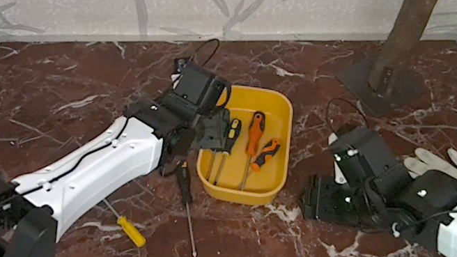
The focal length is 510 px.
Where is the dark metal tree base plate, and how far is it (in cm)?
(413, 93), 112.6 cm
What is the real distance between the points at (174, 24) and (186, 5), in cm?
7.0
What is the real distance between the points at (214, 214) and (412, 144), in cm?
43.4
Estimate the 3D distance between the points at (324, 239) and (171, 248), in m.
0.27
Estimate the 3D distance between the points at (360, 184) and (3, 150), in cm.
72.7
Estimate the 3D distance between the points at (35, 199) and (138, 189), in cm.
50.5
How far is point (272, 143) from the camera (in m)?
1.02
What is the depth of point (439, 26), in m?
1.25
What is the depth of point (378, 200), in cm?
61.2
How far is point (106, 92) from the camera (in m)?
1.13
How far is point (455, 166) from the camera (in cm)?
100.4
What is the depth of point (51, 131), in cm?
106.5
